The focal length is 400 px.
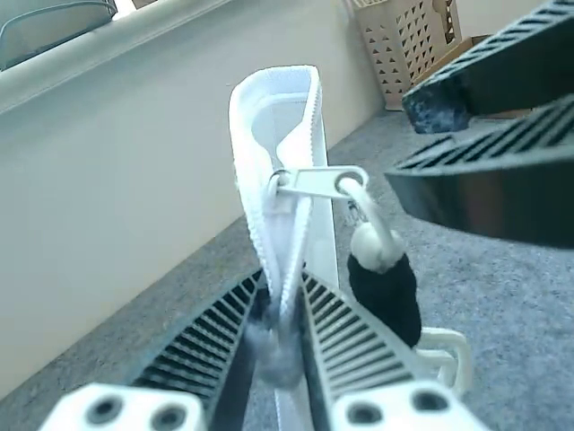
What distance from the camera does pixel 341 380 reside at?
83 millimetres

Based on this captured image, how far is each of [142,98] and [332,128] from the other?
0.316m

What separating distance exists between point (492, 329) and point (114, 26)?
483 millimetres

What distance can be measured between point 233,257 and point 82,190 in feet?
0.625

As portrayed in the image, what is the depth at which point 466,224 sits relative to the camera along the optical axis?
8.3 centimetres

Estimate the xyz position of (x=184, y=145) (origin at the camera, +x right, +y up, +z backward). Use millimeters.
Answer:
(-134, 99, -538)

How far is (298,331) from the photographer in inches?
4.50

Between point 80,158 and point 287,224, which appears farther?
point 80,158

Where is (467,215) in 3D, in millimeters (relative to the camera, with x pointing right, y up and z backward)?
(36, 1, -82)

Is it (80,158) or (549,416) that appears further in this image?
(80,158)

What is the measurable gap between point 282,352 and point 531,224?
7.1cm

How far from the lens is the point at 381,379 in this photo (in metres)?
0.081

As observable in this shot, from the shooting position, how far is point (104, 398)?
7.5 centimetres

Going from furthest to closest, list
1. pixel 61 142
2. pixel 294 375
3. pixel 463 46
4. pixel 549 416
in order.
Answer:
1. pixel 463 46
2. pixel 61 142
3. pixel 549 416
4. pixel 294 375

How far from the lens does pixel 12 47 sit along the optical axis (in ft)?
1.375

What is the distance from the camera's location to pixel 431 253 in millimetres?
363

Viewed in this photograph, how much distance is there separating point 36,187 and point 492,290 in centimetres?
45.7

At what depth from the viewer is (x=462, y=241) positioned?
1.184 ft

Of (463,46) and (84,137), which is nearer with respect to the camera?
(84,137)

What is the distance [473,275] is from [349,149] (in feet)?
1.129

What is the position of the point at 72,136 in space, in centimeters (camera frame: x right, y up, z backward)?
(-24.0, 9.4, -45.7)

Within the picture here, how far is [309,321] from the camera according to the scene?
102 mm

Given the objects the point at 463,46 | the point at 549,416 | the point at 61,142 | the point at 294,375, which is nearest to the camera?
the point at 294,375
